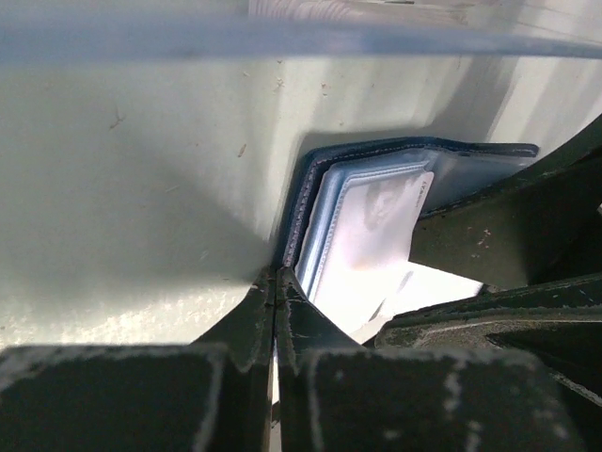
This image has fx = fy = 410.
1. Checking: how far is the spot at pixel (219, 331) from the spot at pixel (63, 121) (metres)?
0.053 meters
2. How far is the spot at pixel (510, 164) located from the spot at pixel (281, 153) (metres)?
0.142 meters
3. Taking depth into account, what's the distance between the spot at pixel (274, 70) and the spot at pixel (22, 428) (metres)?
0.094 meters
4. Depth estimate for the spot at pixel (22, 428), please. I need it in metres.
0.029 meters
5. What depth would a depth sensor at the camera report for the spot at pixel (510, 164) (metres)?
0.209 meters
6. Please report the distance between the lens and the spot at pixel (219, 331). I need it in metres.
0.087 meters
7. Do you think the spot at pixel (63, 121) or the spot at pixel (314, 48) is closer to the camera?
the spot at pixel (63, 121)
